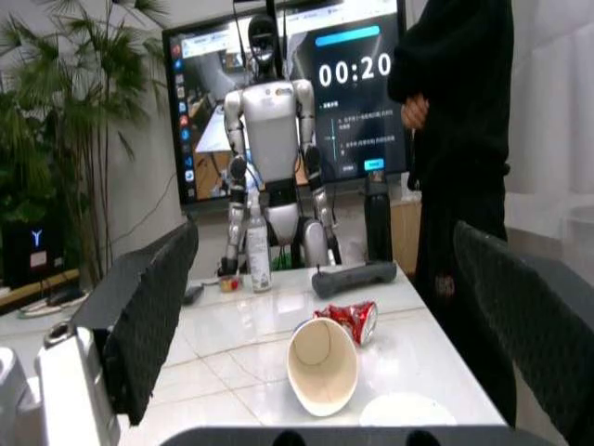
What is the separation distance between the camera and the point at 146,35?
2628 mm

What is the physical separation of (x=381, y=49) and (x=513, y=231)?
5.128 feet

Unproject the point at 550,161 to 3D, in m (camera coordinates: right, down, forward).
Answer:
(0.872, -0.156, 1.009)

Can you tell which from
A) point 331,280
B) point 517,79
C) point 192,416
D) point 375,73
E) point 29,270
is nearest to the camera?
point 192,416

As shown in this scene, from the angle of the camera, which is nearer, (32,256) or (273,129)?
(273,129)

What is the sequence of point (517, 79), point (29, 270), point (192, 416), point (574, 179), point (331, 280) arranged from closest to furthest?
point (192, 416)
point (331, 280)
point (574, 179)
point (517, 79)
point (29, 270)

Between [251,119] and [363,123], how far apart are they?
149.4 centimetres

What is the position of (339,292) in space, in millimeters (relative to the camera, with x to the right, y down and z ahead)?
(113, 129, 750)

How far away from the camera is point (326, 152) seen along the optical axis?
2.441 meters

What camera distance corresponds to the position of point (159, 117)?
2704 millimetres

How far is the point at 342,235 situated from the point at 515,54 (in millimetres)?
1615

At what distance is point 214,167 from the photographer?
2.608 meters

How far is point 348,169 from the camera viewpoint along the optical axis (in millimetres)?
2454

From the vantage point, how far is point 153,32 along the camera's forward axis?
2619 millimetres

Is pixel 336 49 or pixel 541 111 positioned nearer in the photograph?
pixel 541 111

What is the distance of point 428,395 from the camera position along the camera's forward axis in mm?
378

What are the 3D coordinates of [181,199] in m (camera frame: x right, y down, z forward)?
(-0.992, -0.156, 2.652)

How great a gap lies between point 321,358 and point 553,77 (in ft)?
3.644

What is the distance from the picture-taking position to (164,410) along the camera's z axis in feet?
1.402

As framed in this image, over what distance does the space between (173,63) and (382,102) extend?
1.769 m

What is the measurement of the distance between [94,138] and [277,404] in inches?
118.98

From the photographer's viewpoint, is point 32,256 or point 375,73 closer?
point 32,256

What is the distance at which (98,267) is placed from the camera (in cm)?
269.6
